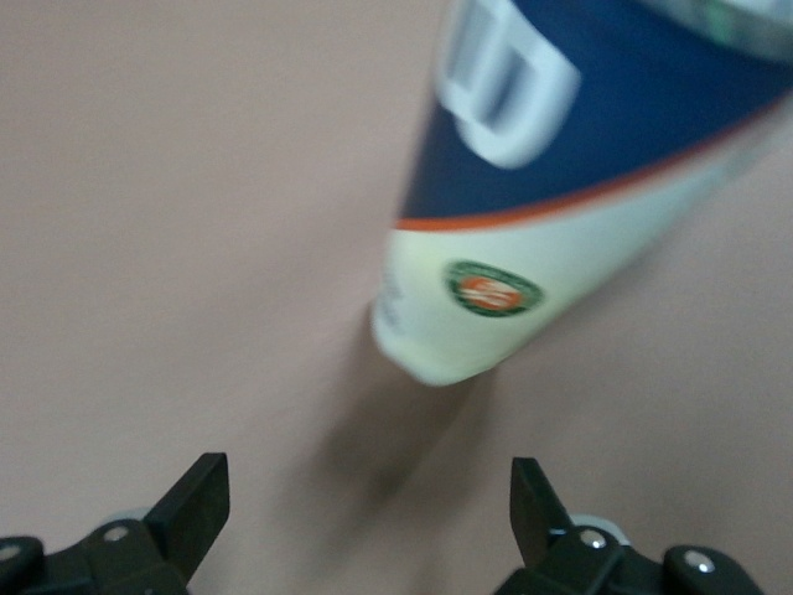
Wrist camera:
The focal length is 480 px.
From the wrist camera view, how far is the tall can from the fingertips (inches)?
5.1

